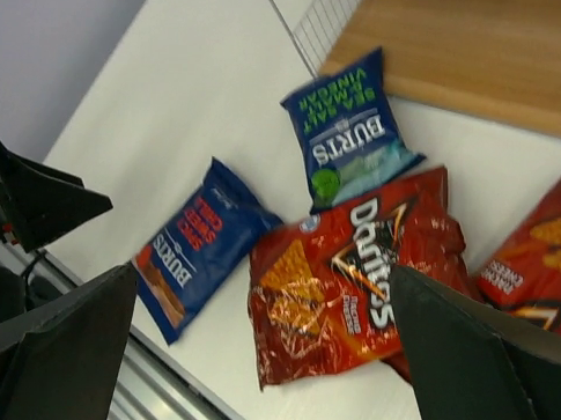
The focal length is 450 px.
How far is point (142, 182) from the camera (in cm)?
65.2
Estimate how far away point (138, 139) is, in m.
0.690
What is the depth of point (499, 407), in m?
0.082
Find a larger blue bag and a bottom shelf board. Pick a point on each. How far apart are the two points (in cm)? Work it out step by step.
Larger blue bag: pixel (200, 245), depth ≈ 51.5 cm
Bottom shelf board: pixel (486, 38), depth ≈ 47.3 cm
Gap in the image plane ≈ 37.7 cm
Depth gap = 51.5 - 47.3 = 4.2 cm
Total distance = √(gap in the image plane² + depth gap²) = √(37.7² + 4.2²) = 37.9 cm
